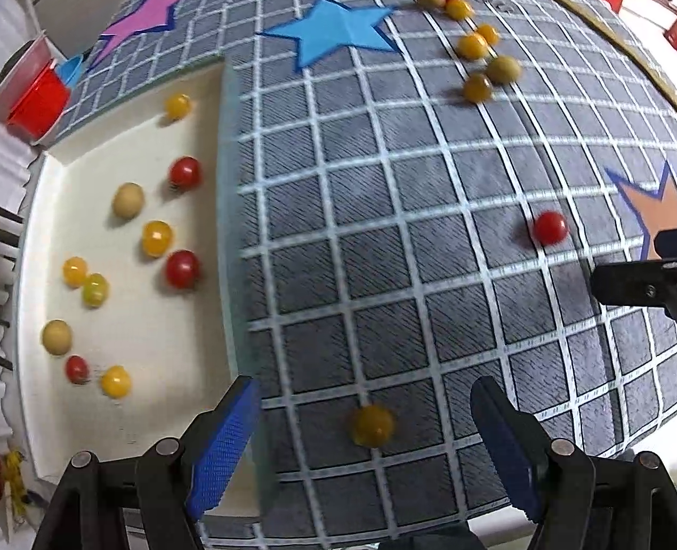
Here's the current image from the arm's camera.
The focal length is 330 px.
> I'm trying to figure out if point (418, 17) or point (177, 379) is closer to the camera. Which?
point (177, 379)
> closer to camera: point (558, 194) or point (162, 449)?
point (162, 449)
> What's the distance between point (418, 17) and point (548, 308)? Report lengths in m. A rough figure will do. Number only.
0.27
